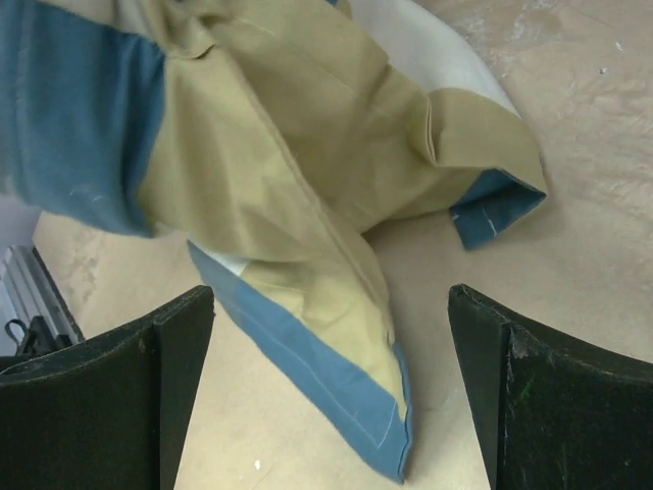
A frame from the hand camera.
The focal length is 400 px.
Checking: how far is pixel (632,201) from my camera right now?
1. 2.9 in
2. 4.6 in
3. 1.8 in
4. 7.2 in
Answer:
4
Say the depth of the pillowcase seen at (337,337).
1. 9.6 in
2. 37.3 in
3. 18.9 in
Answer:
1
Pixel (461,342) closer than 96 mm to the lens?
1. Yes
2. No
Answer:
2
